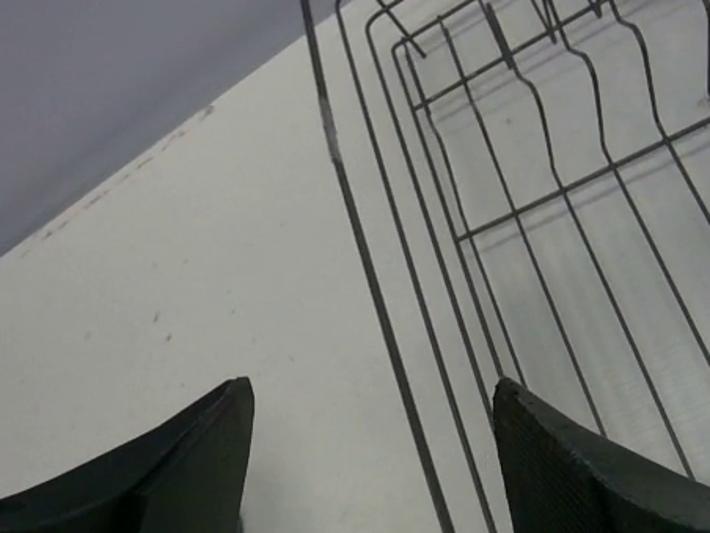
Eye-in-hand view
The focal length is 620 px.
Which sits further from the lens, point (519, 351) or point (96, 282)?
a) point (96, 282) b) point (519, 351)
a
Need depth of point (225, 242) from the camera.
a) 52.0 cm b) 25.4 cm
a
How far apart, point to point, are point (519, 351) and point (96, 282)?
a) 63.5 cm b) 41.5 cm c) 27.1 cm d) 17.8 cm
b
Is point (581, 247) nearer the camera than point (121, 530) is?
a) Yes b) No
b
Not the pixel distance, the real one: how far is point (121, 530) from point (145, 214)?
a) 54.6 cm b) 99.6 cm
a
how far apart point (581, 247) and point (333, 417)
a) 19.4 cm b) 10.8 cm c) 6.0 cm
a
